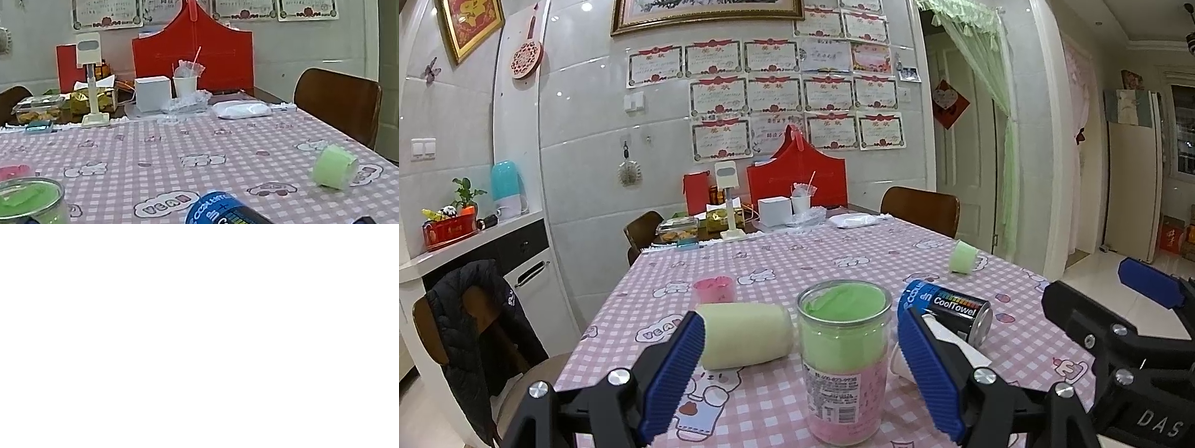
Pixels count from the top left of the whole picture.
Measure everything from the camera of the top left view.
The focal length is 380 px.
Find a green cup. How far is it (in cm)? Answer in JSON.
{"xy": [334, 166], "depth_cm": 49.2}
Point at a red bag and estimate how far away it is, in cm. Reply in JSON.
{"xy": [227, 56], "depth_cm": 129.6}
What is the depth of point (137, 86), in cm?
109.6
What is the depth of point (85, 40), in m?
0.943
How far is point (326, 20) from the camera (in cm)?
153.5
